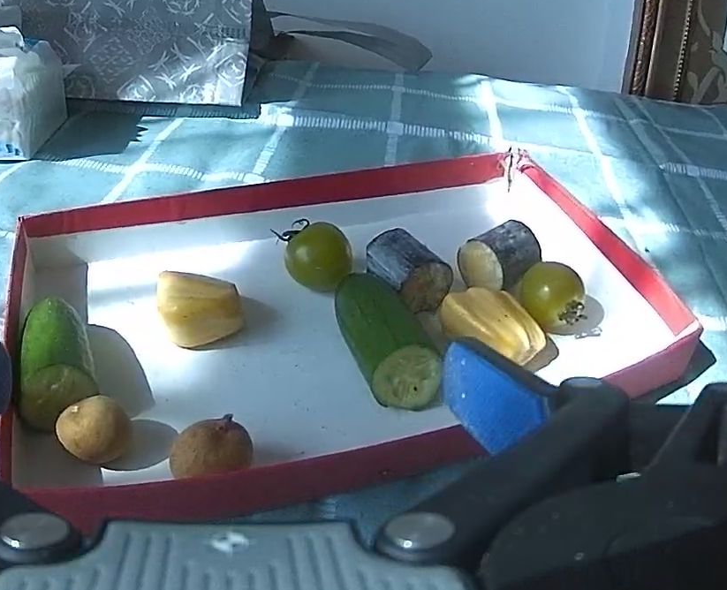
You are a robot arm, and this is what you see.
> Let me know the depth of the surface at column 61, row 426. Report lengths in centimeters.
23.3
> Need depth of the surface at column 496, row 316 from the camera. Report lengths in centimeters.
30.9
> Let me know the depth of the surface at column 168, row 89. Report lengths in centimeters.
51.4
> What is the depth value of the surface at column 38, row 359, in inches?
9.6
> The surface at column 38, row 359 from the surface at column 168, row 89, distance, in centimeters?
33.9
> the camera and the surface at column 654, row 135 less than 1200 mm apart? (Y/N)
Y
